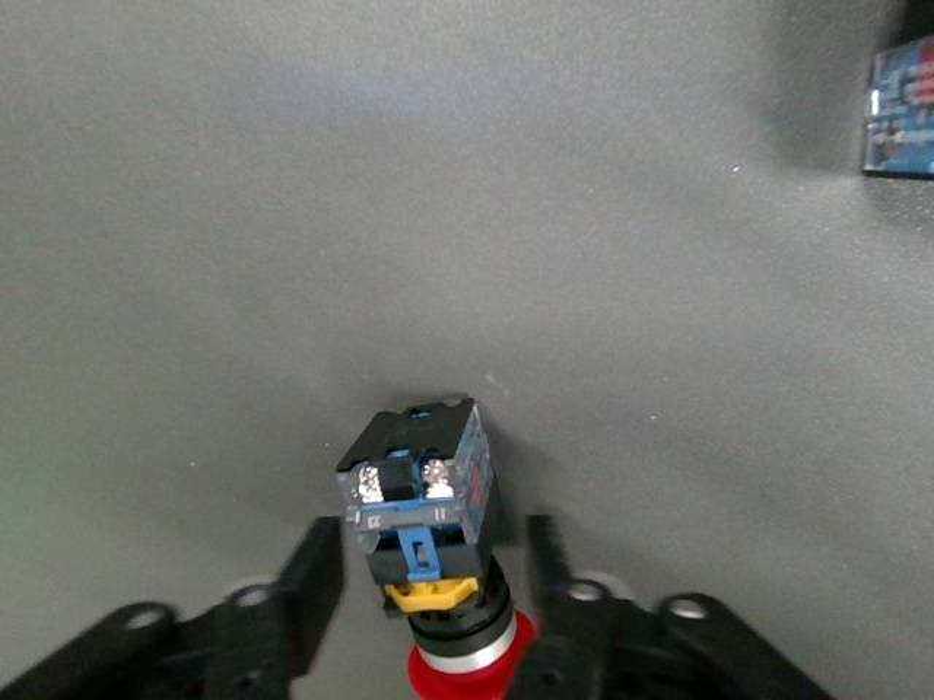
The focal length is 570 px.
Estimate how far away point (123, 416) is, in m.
0.177
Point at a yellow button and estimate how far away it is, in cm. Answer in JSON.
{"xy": [442, 594], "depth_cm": 13.2}
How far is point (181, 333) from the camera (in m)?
0.164
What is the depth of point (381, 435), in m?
0.142
